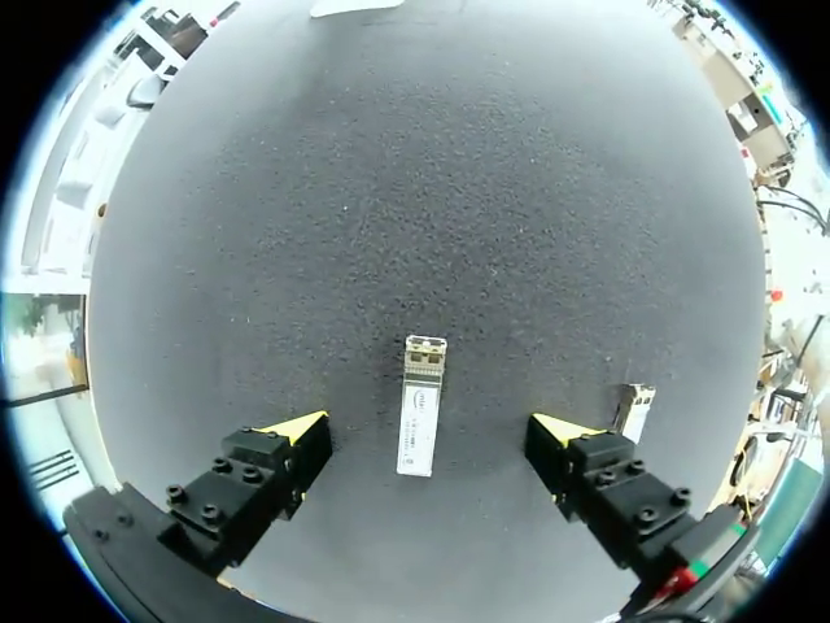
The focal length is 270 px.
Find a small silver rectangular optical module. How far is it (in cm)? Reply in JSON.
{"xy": [424, 356], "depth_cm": 9.2}
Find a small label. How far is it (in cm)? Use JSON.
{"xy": [419, 409], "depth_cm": 9.3}
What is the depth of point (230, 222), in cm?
10.2
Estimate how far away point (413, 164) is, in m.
0.100
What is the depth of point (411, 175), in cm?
10.0
